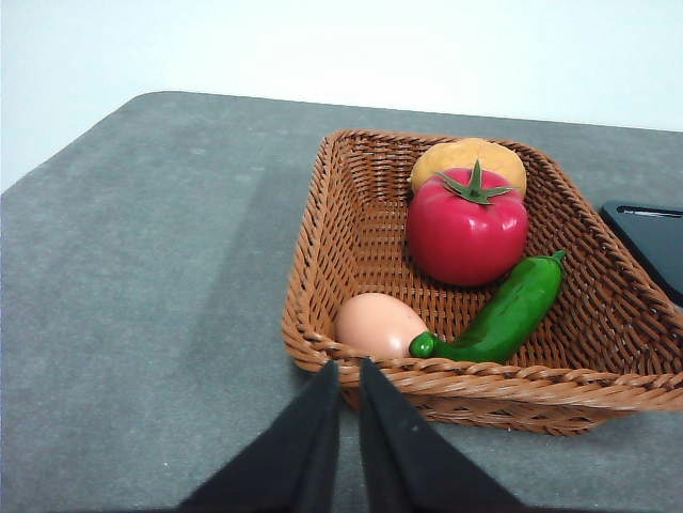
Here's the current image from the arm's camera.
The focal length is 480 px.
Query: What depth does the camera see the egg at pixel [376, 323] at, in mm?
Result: 245 mm
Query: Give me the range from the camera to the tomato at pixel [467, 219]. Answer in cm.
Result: 30.0 cm
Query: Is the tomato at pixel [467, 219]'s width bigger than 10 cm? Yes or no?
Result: no
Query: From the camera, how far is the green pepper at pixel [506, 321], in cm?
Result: 27.3 cm
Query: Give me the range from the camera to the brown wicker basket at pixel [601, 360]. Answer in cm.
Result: 26.7 cm
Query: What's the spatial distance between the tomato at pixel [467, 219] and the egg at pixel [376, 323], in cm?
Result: 9.9 cm
